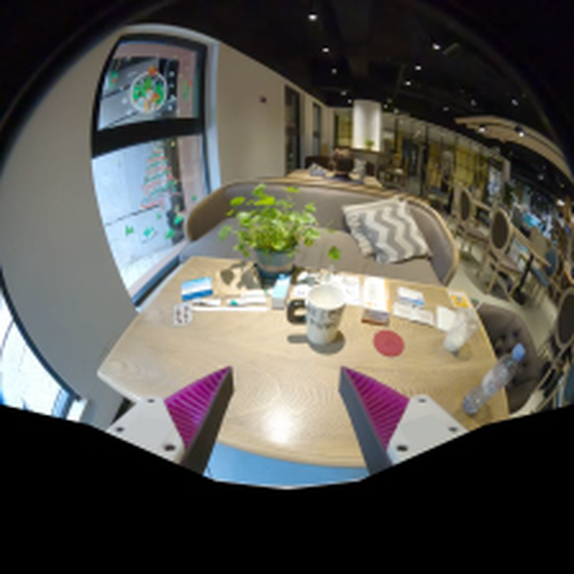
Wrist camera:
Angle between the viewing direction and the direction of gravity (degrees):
52 deg
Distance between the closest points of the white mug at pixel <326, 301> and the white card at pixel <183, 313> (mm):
286 millimeters
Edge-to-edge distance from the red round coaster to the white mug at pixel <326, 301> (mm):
112 millimeters
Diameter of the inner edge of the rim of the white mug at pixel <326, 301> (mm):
83 millimeters
